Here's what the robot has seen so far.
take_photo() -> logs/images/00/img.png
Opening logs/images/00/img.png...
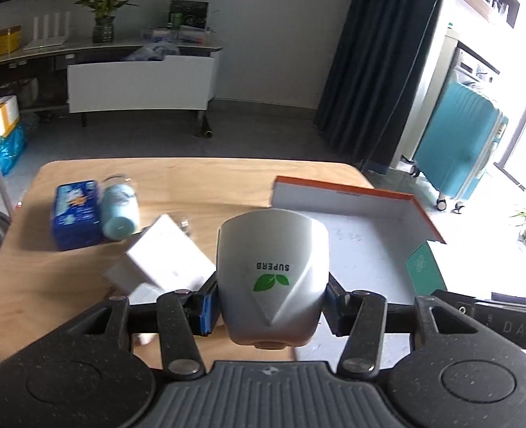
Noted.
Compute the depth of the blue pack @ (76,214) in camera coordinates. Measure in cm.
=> 27.6 centimetres.
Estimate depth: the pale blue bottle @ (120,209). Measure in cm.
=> 28.5 centimetres.
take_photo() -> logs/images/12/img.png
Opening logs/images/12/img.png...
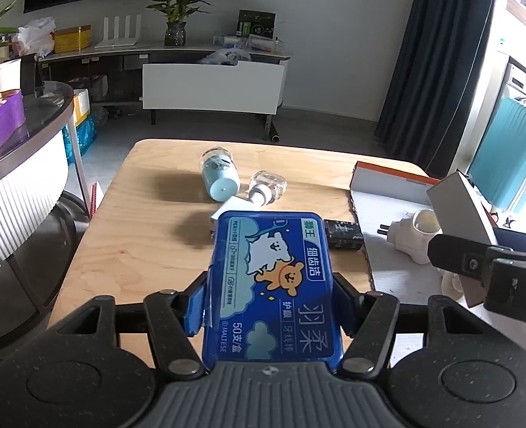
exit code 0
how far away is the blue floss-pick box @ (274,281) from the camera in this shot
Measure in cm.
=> 12.7 centimetres.
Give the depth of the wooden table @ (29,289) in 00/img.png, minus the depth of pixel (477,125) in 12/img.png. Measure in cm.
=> -112.6 centimetres.
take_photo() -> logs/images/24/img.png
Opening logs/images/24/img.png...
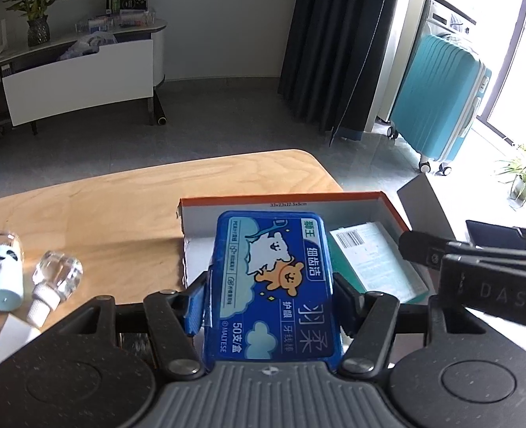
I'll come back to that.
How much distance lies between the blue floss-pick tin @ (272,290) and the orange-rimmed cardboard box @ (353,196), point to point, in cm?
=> 21.7 centimetres.
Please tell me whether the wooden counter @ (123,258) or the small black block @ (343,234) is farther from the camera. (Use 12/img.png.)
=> The small black block.
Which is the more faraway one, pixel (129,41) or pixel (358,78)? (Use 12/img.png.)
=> Pixel (358,78).
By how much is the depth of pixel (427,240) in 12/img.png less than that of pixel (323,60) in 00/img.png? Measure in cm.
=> 122.2 centimetres.
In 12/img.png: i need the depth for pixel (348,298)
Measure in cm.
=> 10.7 centimetres.
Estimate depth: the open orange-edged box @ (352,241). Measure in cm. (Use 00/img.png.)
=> 37.7 centimetres.
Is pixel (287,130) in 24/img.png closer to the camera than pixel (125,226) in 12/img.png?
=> Nope.
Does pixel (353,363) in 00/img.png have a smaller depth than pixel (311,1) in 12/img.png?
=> Yep.
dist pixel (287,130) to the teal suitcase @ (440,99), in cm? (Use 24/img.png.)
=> 71.2 centimetres.
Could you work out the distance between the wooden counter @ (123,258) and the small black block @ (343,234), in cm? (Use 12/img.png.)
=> 24.2 centimetres.
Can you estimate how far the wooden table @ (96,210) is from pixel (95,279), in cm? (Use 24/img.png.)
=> 9.8 centimetres.
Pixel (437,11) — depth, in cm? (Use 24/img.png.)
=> 106.7 centimetres.
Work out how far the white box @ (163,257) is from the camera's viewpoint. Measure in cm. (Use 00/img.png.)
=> 24.3 centimetres.
